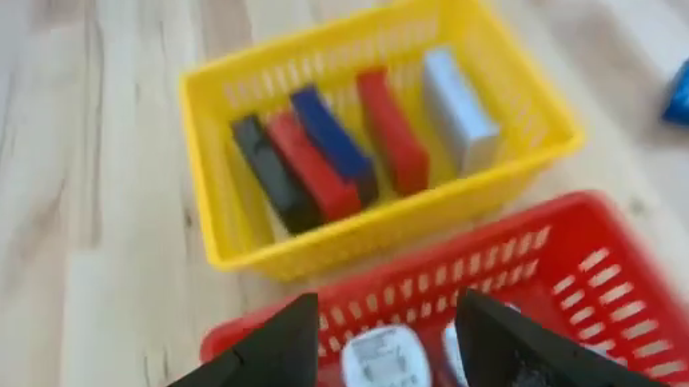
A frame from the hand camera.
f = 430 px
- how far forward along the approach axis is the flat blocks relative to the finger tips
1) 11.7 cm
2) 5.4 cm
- 1)
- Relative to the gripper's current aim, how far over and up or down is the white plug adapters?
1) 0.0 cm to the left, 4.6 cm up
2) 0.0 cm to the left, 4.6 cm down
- 2)
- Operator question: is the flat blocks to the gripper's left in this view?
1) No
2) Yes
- 2)
